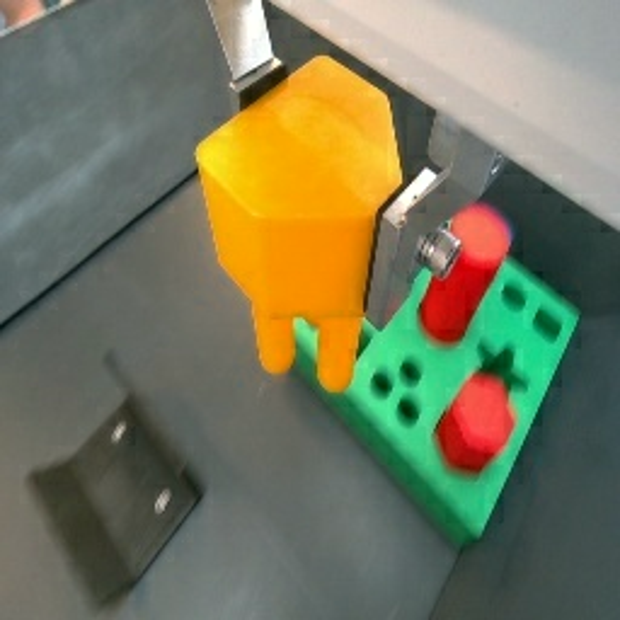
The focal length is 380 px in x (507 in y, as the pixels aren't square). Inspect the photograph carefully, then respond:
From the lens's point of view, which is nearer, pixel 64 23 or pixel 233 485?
pixel 233 485

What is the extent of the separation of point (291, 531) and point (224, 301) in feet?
0.72

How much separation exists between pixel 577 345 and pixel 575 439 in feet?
0.37

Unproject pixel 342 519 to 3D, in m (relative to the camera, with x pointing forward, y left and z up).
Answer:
(0.369, -0.039, -0.154)

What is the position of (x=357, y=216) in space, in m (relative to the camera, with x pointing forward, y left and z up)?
(0.110, -0.016, 0.020)

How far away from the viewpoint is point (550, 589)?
0.951 feet

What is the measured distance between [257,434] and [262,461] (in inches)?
0.88

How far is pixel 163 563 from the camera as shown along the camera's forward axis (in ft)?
1.15

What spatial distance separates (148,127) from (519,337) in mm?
513

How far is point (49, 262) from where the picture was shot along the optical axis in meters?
0.47

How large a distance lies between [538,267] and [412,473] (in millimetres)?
280

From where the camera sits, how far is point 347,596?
34.1cm

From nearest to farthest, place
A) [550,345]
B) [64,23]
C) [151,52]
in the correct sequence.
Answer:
1. [550,345]
2. [64,23]
3. [151,52]

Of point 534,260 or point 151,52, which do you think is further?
point 151,52

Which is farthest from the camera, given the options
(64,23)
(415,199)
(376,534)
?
(64,23)

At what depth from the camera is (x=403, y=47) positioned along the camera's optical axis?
0.07 metres

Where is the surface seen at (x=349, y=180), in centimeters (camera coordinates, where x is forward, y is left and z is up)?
(11.7, -1.4, 3.0)

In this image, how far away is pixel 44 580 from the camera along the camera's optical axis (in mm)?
342

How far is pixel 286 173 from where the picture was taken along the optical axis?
12.0 cm

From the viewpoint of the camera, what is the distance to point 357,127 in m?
0.13

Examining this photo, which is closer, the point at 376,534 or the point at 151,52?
the point at 376,534

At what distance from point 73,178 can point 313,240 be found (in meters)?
0.48

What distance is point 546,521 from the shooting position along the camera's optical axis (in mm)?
325
